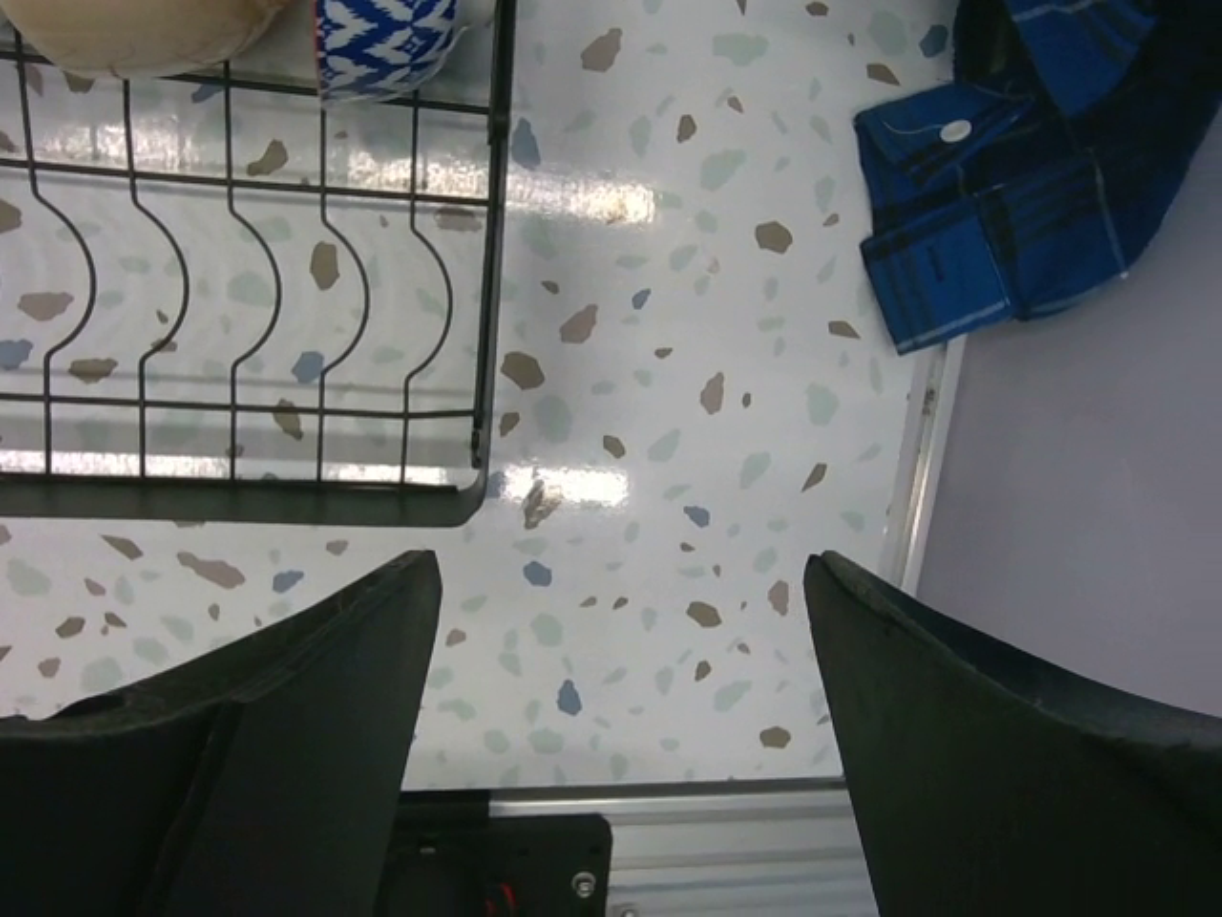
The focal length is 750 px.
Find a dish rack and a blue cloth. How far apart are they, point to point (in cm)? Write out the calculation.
Dish rack: pixel (252, 276), depth ≈ 32.5 cm
Blue cloth: pixel (1024, 180), depth ≈ 33.1 cm
Gap across the image ≈ 34.3 cm
Depth gap = 33.1 - 32.5 = 0.6 cm
Straight-line distance = sqrt(gap across the image^2 + depth gap^2) = sqrt(34.3^2 + 0.6^2) = 34.3 cm
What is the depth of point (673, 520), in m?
0.39
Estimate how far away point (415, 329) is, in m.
0.34
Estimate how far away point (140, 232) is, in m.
0.31
